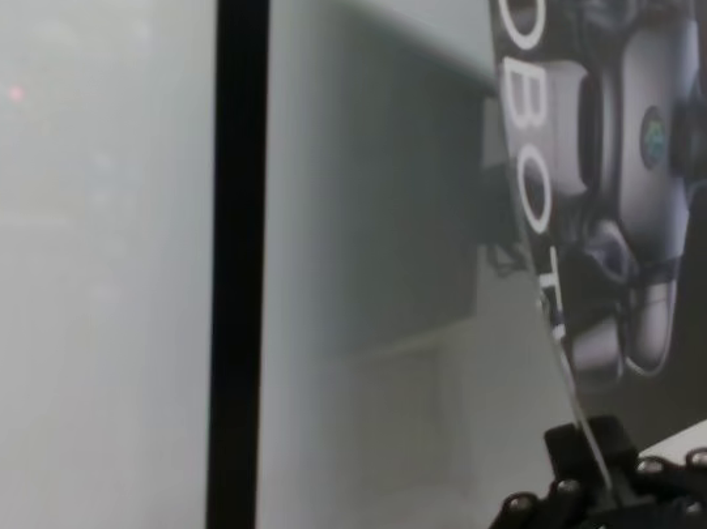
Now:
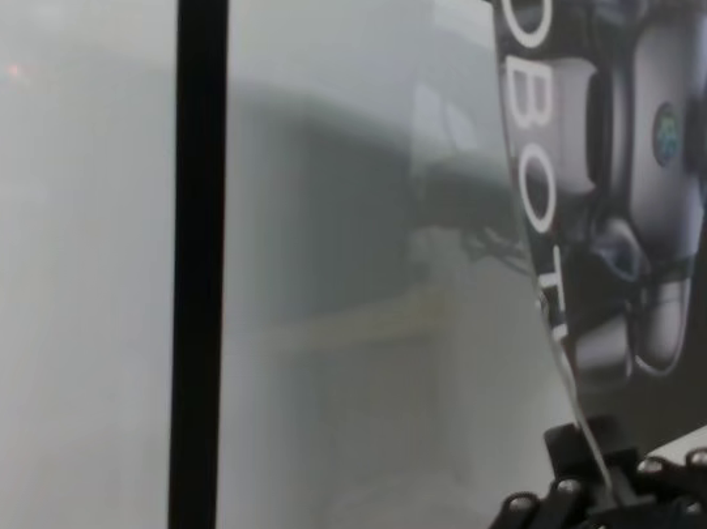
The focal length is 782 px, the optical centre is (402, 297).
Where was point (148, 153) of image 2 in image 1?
[184, 195]
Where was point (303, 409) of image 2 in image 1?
[347, 466]
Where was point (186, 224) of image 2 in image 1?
[224, 271]
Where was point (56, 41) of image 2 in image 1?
[84, 74]
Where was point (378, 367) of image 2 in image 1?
[423, 415]
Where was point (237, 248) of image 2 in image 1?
[277, 295]
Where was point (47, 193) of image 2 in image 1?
[75, 246]
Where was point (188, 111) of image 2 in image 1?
[226, 148]
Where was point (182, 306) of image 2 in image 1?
[220, 362]
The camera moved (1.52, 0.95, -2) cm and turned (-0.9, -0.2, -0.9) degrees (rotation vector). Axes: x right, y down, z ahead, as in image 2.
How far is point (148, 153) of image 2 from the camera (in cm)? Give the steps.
Match in image 1: (184, 195)
Lens distortion: small
With the camera's turn undone = (184, 195) rotated by (0.9, 0.2, 0.9) degrees = (188, 179)
Parallax in x = 188 − 148 = 40 px
Pixels from centre = 188 − 402 = -214 px
Depth = (focal length × move right − pixels from centre × move ahead) ÷ parallax = (782 × 1.52 − (-214) × (-2)) ÷ 40 = (1188.64 − 428) ÷ 40 = 760.64 ÷ 40 = 19.0 cm
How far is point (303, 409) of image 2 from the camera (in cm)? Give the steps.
Match in image 1: (347, 466)
Lens distortion: small
With the camera's turn undone = (347, 466) rotated by (0.9, 0.2, 0.9) degrees = (347, 452)
Parallax in x = 347 − 303 = 44 px
Pixels from centre = 347 − 402 = -55 px
Depth = (focal length × move right − pixels from centre × move ahead) ÷ parallax = (782 × 1.52 − (-55) × (-2)) ÷ 44 = (1188.64 − 110) ÷ 44 = 1078.64 ÷ 44 = 24.5 cm
